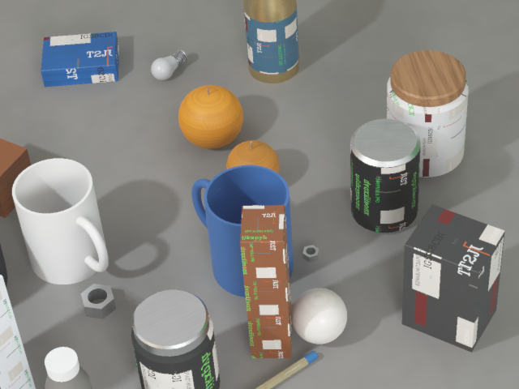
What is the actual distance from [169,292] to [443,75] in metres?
0.405

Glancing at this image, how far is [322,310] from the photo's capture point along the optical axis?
1.344m

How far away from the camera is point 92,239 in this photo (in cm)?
139.1

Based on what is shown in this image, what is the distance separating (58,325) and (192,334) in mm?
217

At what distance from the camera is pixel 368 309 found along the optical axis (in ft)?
4.624

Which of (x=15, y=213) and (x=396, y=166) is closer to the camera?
(x=396, y=166)

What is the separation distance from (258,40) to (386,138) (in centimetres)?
26.8

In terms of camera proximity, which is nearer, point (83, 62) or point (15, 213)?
point (15, 213)

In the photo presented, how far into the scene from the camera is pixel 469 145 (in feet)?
5.157

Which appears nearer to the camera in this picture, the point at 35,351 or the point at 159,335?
the point at 159,335

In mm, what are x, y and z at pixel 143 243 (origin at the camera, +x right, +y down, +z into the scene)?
(-128, 54, 1493)

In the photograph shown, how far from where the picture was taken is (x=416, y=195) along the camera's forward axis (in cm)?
146.4

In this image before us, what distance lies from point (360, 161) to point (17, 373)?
1.354 ft

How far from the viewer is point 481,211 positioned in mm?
1497

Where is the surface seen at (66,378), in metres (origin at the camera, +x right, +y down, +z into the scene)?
(-0.175, 0.167, 1.230)

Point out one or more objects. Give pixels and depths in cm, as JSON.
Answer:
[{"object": "box", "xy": [80, 59], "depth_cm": 167.8}, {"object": "nut", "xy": [96, 294], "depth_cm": 143.5}]

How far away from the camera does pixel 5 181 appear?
150.7cm

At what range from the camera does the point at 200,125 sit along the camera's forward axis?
1545 mm
